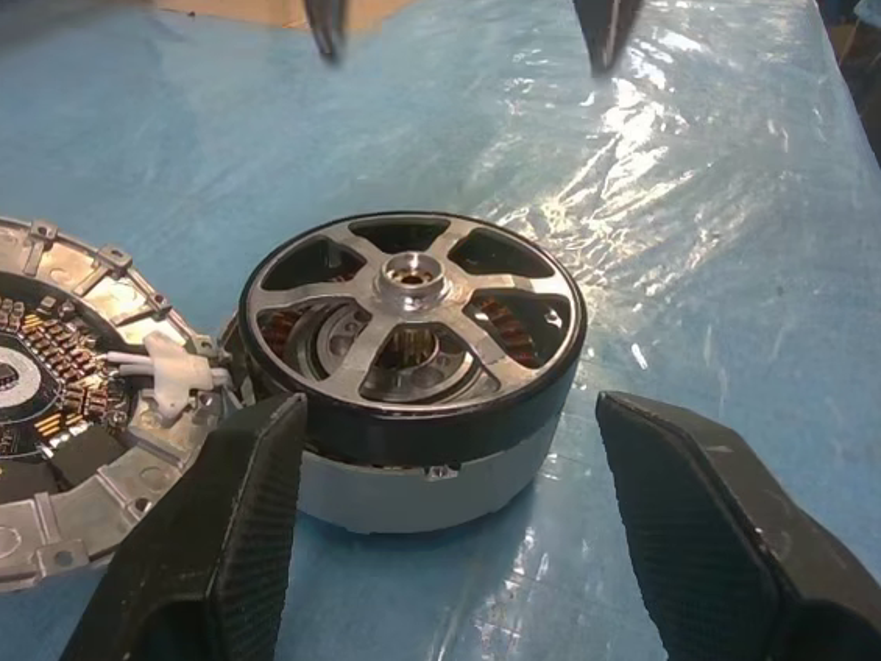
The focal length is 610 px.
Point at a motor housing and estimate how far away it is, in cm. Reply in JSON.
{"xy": [420, 485], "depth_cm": 14.1}
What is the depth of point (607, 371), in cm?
20.9
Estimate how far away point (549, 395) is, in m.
0.14
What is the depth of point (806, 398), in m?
0.20
